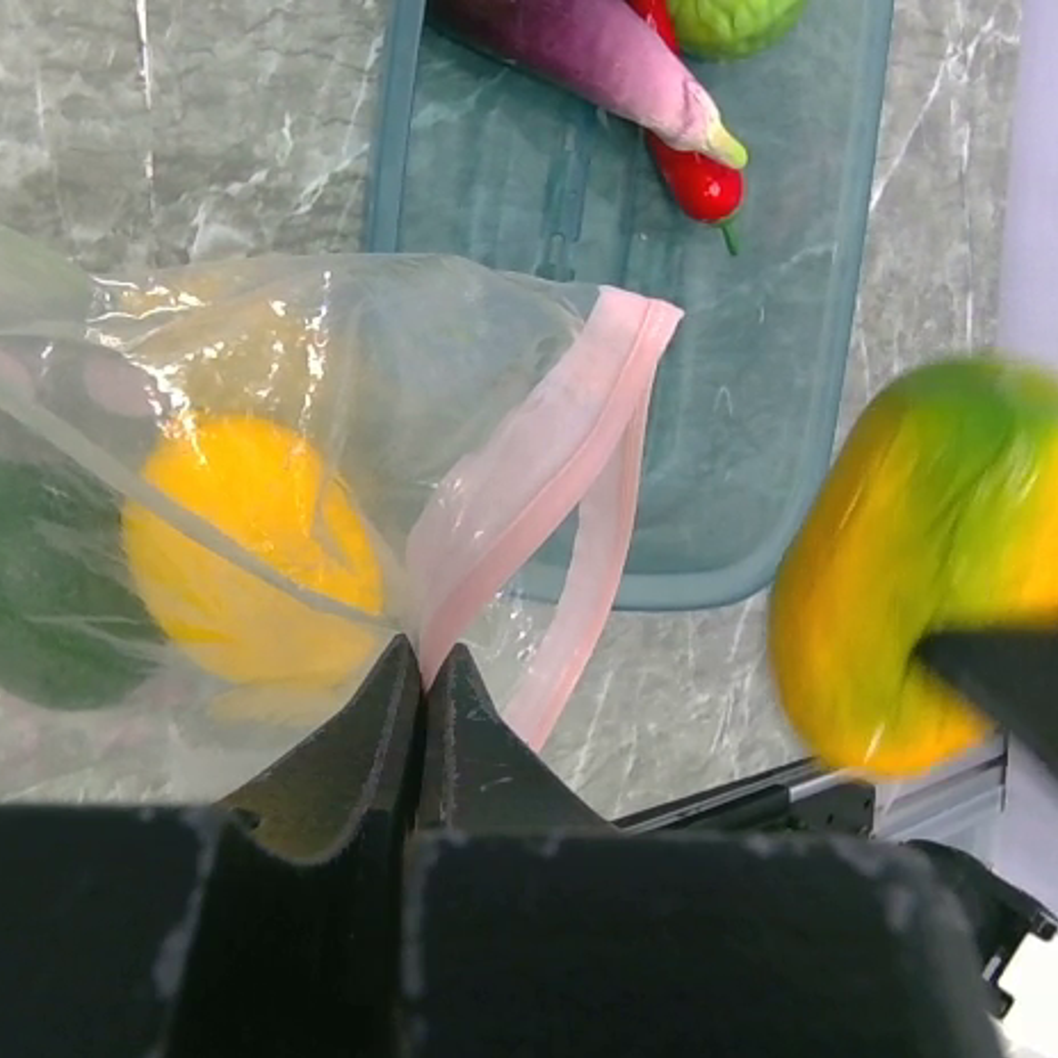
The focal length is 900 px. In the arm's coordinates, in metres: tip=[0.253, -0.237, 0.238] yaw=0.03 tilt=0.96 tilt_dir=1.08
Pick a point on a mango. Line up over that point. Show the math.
Mango: pixel (958, 495)
Where the gripper would land: (171, 570)
Error right in the image ≈ 0.110 m
Error up in the image ≈ 0.028 m
Image right, in the arm's axes = (cos(yaw), sin(yaw)) = (cos(0.03), sin(0.03)) = (1.000, 0.030)
Image up, in the arm's axes = (-sin(yaw), cos(yaw)) = (-0.030, 1.000)
Move = error right × image right + error up × image up = 0.110 × (1.000, 0.030) + 0.028 × (-0.030, 1.000) = (0.109, 0.031) m
New position = tip + move = (0.253, -0.237) + (0.109, 0.031) = (0.362, -0.206) m
Length of the move = √(0.109² + 0.031²) = 0.113 m
Lined up before the move (within 0.02 m)? 0.113 ≥ 0.02, so no
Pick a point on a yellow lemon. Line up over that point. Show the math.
Yellow lemon: pixel (249, 477)
Where the gripper would land: (171, 570)
Error right in the image ≈ 0.017 m
Error up in the image ≈ 0.029 m
Image right, in the arm's axes = (cos(yaw), sin(yaw)) = (cos(0.03), sin(0.03)) = (1.000, 0.030)
Image up, in the arm's axes = (-sin(yaw), cos(yaw)) = (-0.030, 1.000)
Move = error right × image right + error up × image up = 0.017 × (1.000, 0.030) + 0.029 × (-0.030, 1.000) = (0.016, 0.030) m
New position = tip + move = (0.253, -0.237) + (0.016, 0.030) = (0.269, -0.207) m
Length of the move = √(0.016² + 0.030²) = 0.034 m
Lined up before the move (within 0.02 m)? 0.034 ≥ 0.02, so no
